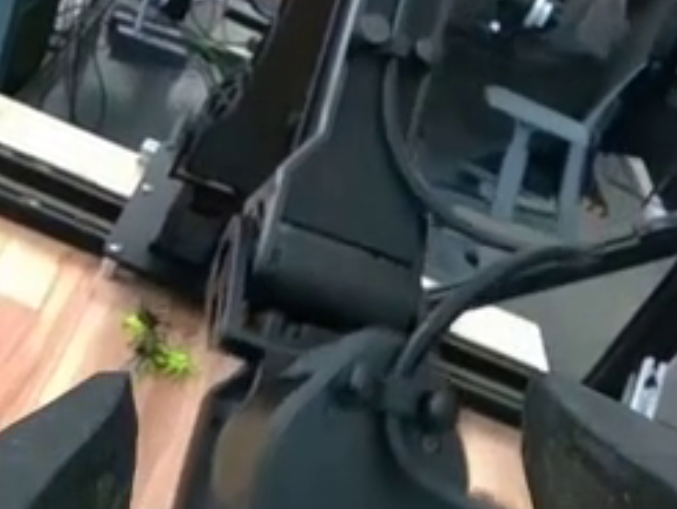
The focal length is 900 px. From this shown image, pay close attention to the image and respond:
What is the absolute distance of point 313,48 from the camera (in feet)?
1.81

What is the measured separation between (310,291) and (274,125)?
32.5 centimetres

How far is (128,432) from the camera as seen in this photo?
0.319 feet

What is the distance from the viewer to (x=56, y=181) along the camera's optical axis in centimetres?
73.9

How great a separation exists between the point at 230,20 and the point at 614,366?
258.3 centimetres

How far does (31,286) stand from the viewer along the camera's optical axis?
0.64m

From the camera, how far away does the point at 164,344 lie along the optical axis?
0.65 metres

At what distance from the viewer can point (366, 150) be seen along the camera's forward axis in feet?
1.10

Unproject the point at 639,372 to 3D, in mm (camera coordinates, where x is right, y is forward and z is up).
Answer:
(235, 730, -93)

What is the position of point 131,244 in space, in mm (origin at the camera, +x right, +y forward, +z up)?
(-166, 703, 8)

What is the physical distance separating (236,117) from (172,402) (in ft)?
0.66

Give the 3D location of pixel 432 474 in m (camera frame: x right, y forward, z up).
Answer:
(0.024, 0.235, -0.057)

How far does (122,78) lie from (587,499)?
8.854ft

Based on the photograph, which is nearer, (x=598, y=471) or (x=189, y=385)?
(x=598, y=471)

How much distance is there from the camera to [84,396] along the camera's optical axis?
9.3 cm

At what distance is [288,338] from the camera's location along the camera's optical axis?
0.984 feet

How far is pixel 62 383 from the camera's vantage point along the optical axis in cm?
57.9

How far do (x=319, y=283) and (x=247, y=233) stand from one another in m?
0.04

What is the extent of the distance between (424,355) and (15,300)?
0.46 m
